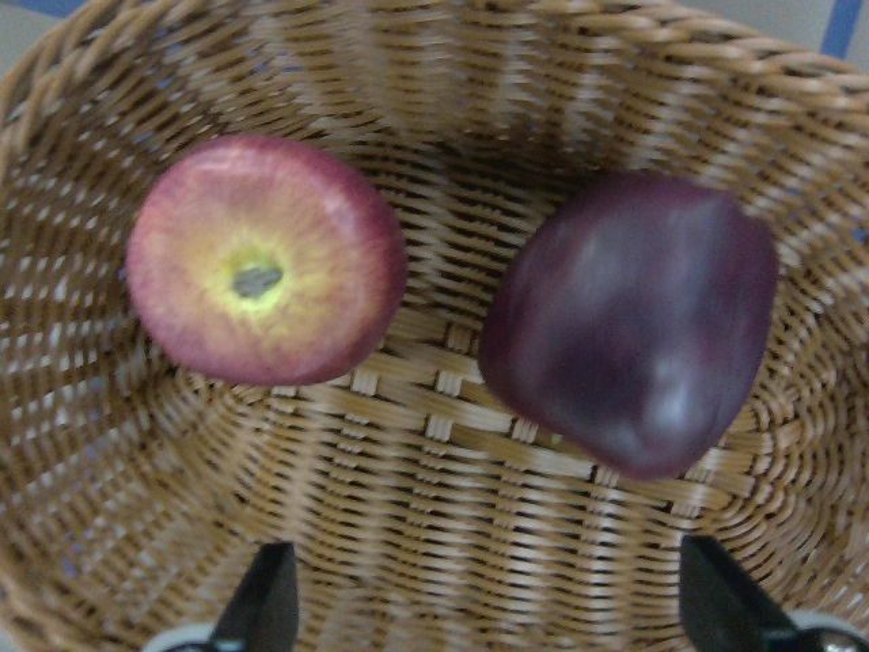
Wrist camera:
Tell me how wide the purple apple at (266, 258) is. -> About 0.071 m.
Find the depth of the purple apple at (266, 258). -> About 0.158 m.
